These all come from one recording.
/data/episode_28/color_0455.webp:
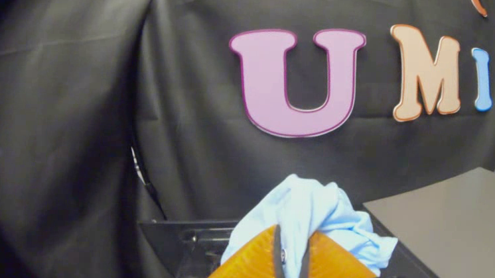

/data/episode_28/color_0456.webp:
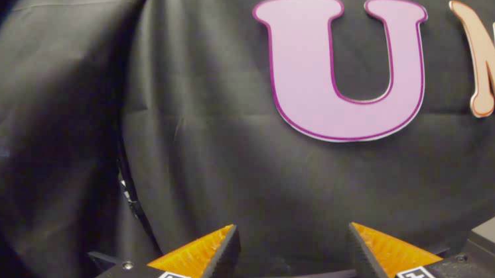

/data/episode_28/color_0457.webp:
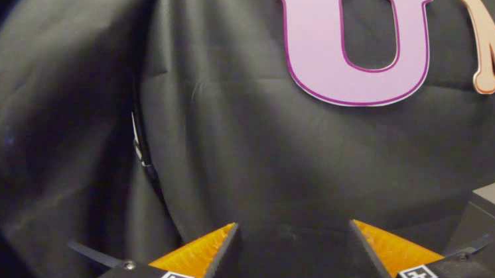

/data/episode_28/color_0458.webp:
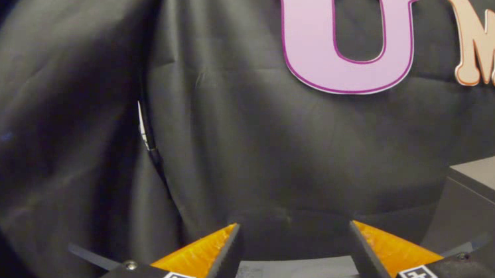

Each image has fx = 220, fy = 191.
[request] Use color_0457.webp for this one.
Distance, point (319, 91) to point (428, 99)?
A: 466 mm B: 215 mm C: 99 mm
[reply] B
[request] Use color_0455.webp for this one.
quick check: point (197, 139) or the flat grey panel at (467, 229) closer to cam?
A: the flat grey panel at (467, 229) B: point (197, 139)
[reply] A
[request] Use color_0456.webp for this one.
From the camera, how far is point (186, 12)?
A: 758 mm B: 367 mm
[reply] B
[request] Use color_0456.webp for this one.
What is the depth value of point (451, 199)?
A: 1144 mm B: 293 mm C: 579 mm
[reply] B
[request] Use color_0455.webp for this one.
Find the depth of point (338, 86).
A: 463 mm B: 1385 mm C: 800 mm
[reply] A
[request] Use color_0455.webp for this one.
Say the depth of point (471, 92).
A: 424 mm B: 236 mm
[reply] A
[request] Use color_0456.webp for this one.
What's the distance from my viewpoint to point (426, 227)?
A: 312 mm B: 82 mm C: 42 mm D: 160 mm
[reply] A
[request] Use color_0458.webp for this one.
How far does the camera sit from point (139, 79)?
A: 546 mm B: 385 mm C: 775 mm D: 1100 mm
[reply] B
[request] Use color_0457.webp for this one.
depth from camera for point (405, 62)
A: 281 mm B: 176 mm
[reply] A
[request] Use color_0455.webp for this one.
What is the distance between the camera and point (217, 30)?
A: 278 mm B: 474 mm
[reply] B
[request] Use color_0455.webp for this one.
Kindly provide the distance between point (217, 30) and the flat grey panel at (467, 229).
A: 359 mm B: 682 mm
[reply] B
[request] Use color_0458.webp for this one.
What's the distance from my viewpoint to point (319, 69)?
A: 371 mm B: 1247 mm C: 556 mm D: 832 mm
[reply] A
